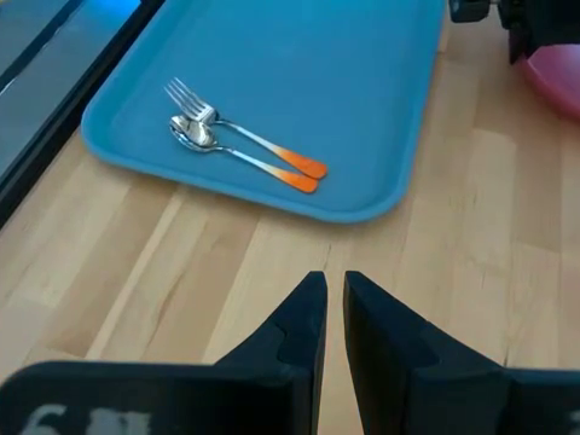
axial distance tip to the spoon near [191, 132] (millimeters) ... 323
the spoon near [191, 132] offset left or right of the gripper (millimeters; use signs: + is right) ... -122
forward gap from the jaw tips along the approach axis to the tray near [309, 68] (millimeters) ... 421
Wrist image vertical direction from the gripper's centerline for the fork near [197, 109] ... up
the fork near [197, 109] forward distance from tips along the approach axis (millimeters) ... 367
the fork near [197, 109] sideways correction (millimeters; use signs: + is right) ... -124
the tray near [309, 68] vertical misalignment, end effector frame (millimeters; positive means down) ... -68
